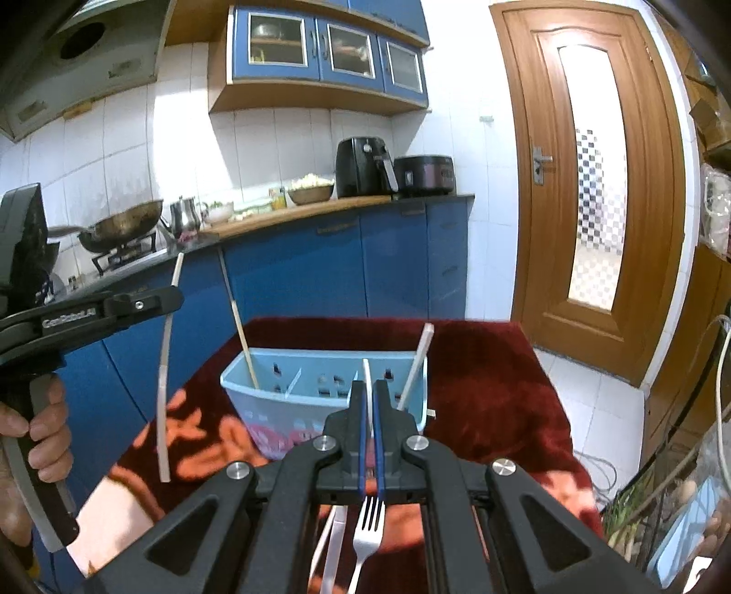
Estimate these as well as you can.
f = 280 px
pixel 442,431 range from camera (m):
0.296
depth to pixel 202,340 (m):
0.652
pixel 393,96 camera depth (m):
1.043
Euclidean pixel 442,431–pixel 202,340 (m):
0.637
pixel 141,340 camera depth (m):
0.530
